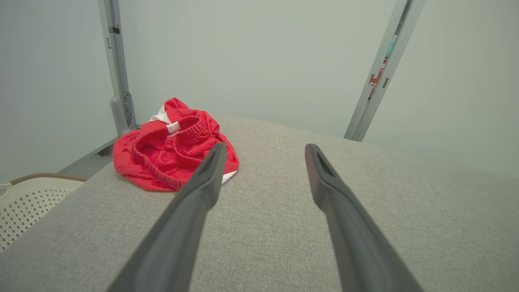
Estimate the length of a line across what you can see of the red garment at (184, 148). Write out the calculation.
Actual size ≈ 14.9 cm
Edges: (138, 185), (217, 123)
Size in the image = √((217 − 138)² + (185 − 123)²) = 100 px
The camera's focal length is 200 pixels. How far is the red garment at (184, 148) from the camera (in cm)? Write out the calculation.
Depth = focal length × actual size ÷ size in the image = 200 × 14.9 ÷ 100 = 29.8 cm
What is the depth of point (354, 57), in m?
0.672
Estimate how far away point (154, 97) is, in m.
0.880
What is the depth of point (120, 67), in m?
0.805
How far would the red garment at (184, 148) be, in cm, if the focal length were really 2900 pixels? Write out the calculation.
Depth = focal length × actual size ÷ size in the image = 2900 × 14.9 ÷ 100 = 432.1 cm
